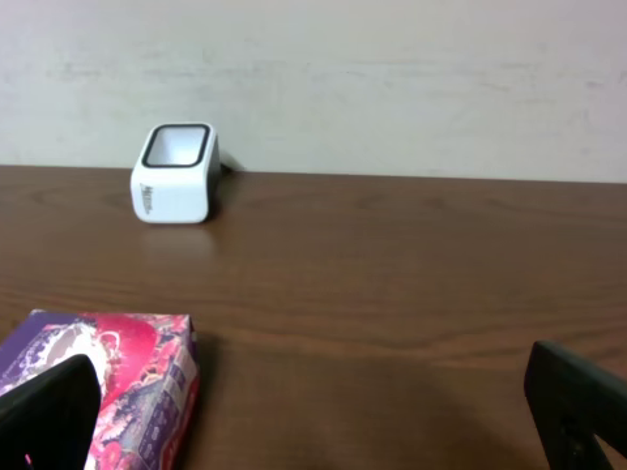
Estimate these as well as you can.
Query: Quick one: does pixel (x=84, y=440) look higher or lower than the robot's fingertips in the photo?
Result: Pixel (x=84, y=440) is lower in the photo.
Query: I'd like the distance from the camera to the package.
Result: From the look of it, the package is 25 centimeters from the camera.
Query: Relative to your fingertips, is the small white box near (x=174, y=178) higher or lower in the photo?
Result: The small white box near (x=174, y=178) is higher in the photo.
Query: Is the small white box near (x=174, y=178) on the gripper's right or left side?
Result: The side of the gripper that the small white box is on is the left.
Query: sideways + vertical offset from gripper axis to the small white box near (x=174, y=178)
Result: To line the gripper up with the small white box near (x=174, y=178) in its own frame, it should move 14 centimeters left and 7 centimeters down.
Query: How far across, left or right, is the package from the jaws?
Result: The left/right displacement of the package relative to the tool tip is 10 centimeters left.
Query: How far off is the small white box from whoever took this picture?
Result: The small white box has a depth from the camera of 47 centimeters.
